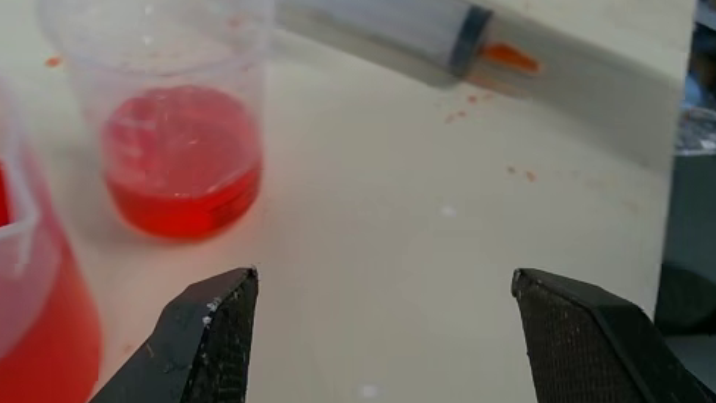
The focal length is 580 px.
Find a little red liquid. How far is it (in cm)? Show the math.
Location: (167, 144)
Opposite edges: (107, 165), (260, 158)
Span in pixels = √((260 - 107)² + (165 - 158)²) = 153 px
True span ≈ 6.0 cm
Depth = focal length · true span / span in pixels = 580 · 6.0 / 153 = 22.7 cm
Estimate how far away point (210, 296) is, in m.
0.082
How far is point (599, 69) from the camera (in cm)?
34.0
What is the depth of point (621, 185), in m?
0.285
